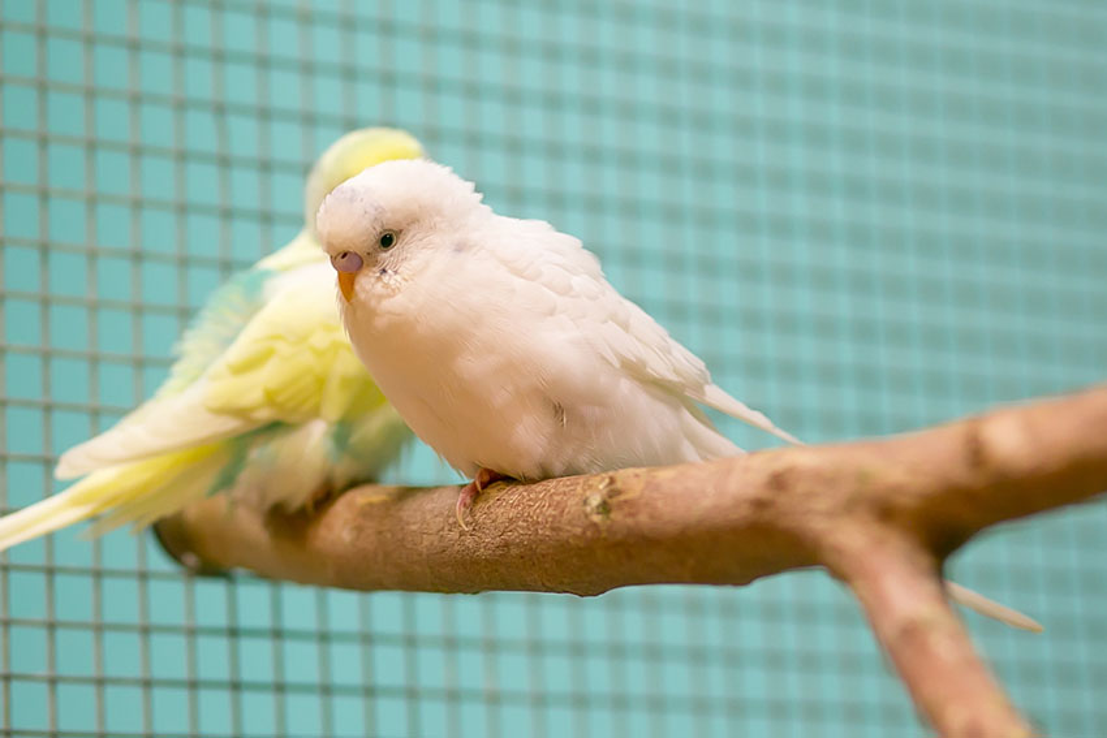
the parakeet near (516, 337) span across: 0.050 metres
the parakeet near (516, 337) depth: 0.377 metres
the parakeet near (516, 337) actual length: 0.163 metres
